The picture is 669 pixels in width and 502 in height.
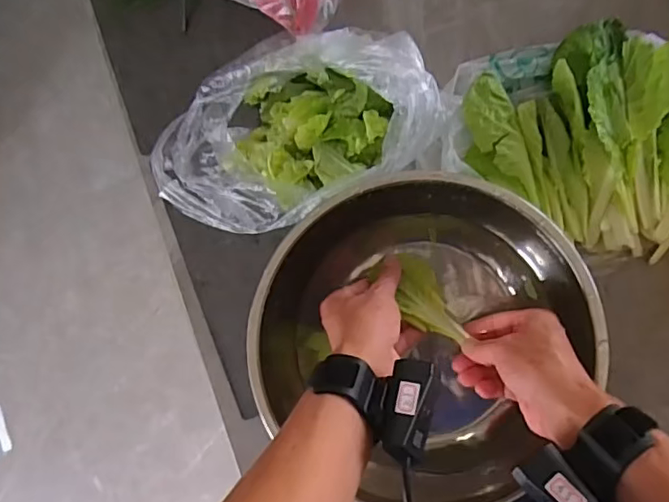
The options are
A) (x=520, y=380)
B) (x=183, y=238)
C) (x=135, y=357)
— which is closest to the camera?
(x=520, y=380)

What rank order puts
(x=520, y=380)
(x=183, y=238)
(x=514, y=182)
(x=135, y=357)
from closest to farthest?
1. (x=520, y=380)
2. (x=514, y=182)
3. (x=183, y=238)
4. (x=135, y=357)

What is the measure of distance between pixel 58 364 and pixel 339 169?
3.917 feet

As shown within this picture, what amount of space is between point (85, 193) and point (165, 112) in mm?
902

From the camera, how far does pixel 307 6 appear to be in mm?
568

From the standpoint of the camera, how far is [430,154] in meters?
0.560

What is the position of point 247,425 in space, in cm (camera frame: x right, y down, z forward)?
(-9.2, 18.3, 59.1)

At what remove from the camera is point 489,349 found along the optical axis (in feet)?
1.553

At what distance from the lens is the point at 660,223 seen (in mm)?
514

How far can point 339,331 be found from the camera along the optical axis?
18.30 inches

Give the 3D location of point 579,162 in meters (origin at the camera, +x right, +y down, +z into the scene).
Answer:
(0.228, -0.083, 0.516)

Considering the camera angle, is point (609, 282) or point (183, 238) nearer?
point (609, 282)

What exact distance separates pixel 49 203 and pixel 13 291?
0.307m

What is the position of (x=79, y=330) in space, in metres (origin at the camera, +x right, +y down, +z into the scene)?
(-0.638, 0.198, 1.415)

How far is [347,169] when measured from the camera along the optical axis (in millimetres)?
550

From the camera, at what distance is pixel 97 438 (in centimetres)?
140.2

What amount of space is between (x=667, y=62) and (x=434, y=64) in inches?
8.20

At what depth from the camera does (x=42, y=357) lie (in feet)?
4.746

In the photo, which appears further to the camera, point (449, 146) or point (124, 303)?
point (124, 303)

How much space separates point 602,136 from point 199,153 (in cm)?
37.6

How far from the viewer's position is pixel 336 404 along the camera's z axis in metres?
0.391

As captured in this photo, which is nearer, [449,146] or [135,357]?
[449,146]

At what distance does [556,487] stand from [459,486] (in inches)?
4.98
